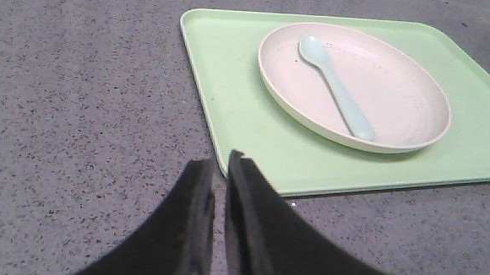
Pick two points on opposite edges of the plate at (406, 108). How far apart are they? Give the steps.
True size ≈ 19.2 cm
Edges: (261, 43), (443, 134)
Size in pixels = √((443 − 261)² + (134 − 43)²) = 203 px
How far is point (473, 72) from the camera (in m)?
0.53
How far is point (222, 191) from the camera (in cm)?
32.3
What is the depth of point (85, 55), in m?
0.41
